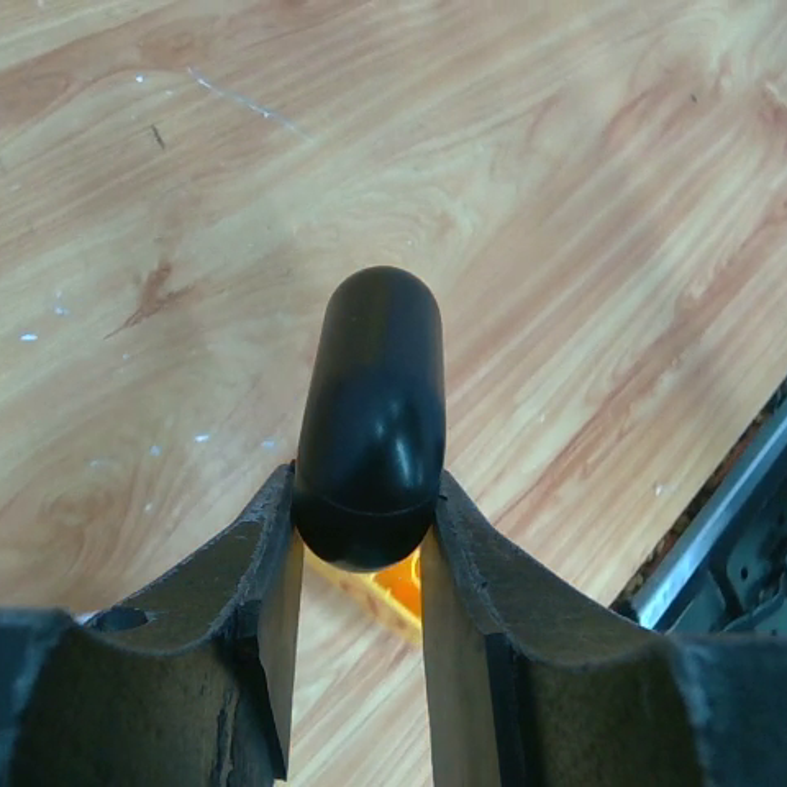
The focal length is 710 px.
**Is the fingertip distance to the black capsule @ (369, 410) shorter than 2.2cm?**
No.

